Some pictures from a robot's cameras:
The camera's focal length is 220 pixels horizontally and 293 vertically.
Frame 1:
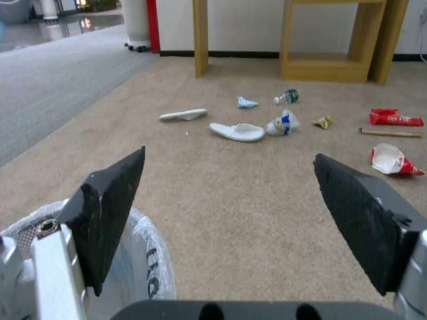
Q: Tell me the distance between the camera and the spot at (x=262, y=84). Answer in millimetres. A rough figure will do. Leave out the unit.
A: 1565
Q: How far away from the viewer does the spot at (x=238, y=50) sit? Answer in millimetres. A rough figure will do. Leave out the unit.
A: 2185
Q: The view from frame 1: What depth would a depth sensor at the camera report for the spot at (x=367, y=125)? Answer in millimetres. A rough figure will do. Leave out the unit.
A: 1061
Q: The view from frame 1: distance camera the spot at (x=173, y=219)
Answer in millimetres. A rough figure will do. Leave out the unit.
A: 661
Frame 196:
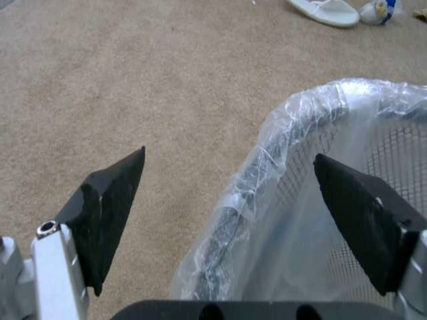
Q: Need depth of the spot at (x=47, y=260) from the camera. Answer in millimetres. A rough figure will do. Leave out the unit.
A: 64
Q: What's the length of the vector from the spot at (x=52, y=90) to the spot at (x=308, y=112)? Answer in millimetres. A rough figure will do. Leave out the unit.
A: 553
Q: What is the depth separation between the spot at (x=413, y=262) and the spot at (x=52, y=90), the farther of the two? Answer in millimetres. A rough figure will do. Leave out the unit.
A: 397
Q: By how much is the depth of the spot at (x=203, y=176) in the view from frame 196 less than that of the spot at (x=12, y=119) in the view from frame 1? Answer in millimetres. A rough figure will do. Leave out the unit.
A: 835
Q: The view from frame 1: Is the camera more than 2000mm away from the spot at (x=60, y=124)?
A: no
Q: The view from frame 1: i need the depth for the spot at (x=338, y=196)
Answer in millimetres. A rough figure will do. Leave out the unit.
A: 105
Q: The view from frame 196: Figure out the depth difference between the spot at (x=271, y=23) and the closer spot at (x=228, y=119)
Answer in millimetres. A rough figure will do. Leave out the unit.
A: 223
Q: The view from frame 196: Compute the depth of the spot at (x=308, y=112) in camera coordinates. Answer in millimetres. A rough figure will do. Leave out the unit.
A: 113
